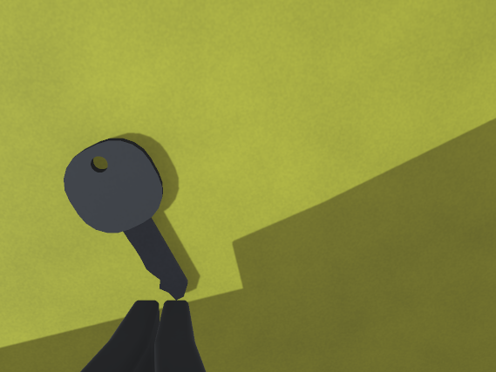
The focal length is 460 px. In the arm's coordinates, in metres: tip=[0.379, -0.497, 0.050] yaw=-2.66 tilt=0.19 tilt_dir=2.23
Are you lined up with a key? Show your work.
Key: at (125, 203)
Spot straight below the gripper: (166, 296)
Offset right in the picture ≈ -0.009 m
Offset up in the picture ≈ 0.028 m
Picture right, in the arm's axes = (cos(yaw), sin(yaw)) = (cos(-2.66), sin(-2.66)) = (-0.886, -0.463)
Picture up, in the arm's axes = (-sin(yaw), cos(yaw)) = (0.463, -0.886)
Move = offset right * picture right + offset up * picture up = -0.009 * (-0.886, -0.463) + 0.028 * (0.463, -0.886) = (0.021, -0.021) m
Target = tip + move = (0.379, -0.497) + (0.021, -0.021) = (0.400, -0.518) m
Length of the move = sqrt(0.021^2 + (-0.021)^2) = 0.030 m
Lined up (within 0.02 m)? 0.030 >= 0.02, so no
